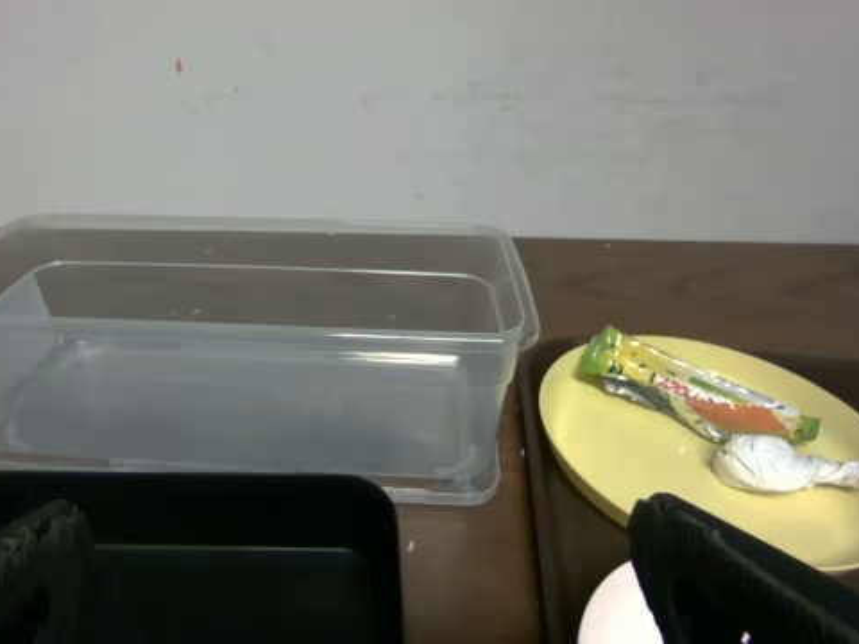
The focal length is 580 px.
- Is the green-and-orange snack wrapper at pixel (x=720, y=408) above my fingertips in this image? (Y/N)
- Y.
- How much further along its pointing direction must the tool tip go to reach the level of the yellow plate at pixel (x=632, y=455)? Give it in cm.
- 19.5 cm along the approach axis.
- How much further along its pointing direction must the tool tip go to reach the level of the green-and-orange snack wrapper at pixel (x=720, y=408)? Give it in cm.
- 22.7 cm along the approach axis.
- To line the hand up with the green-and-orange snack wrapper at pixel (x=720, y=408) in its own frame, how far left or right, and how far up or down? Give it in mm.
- It's 225 mm right and 132 mm down.
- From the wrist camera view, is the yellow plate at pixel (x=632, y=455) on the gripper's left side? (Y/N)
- N
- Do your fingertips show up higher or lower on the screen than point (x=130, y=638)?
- The fingertips are higher in the camera image.
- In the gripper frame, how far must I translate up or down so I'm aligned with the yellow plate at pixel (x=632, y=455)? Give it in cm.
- Move the gripper 14.3 cm down.
